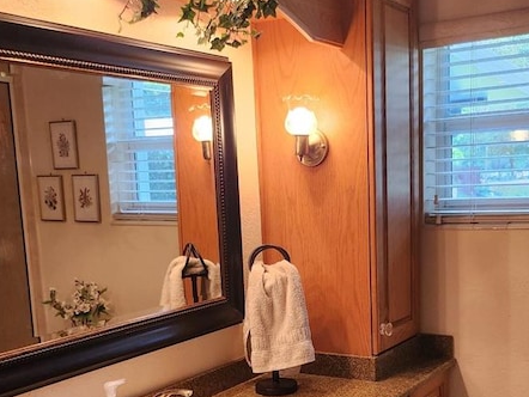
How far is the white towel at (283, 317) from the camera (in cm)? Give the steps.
Opposite edges: (258, 259), (273, 372)
Actual size: about 33.5 cm
Size in pixels = sqrt((273 - 258)^2 + (372 - 259)^2) = 114 px
Focal length: about 720 px
Distance from the camera = focal length * actual size / size in pixels = 720 * 33.5 / 114 = 211.6 cm
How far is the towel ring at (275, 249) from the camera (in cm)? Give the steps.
Opposite edges: (248, 263), (289, 255)
Actual size: about 13.1 cm
Size in pixels = sqrt((289 - 248)^2 + (263 - 255)^2) = 42 px
Distance from the camera = focal length * actual size / size in pixels = 720 * 13.1 / 42 = 224.6 cm
